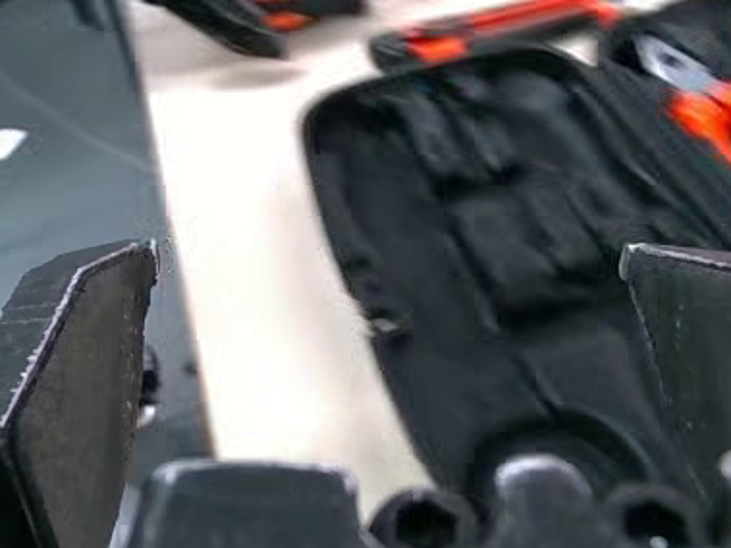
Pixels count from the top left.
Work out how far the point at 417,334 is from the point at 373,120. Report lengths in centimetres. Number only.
13.4
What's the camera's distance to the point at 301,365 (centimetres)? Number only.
29.7
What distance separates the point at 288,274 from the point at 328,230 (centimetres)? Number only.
3.0
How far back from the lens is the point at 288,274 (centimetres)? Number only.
32.7
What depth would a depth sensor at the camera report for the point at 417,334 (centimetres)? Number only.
28.4
